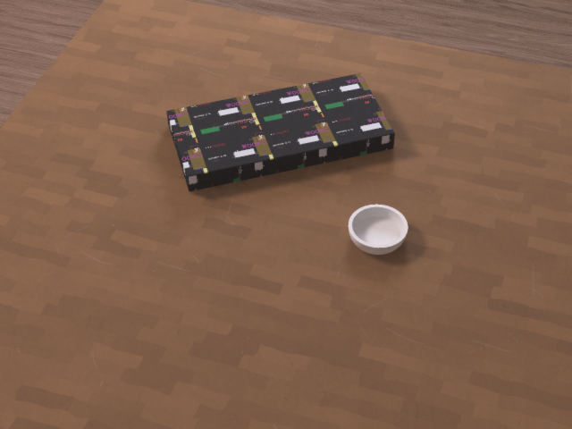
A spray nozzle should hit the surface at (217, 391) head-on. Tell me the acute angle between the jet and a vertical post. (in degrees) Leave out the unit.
0
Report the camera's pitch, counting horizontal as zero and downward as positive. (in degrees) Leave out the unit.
46
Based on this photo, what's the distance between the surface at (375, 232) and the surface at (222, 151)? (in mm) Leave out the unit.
181
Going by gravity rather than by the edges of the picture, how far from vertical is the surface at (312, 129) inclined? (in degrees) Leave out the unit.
90
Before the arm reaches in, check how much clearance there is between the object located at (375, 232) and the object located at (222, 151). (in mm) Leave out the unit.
83
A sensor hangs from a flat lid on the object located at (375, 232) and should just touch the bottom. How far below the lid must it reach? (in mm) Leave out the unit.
11
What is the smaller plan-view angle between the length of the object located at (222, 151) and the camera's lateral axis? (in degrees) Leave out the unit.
16
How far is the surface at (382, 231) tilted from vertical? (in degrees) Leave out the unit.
90
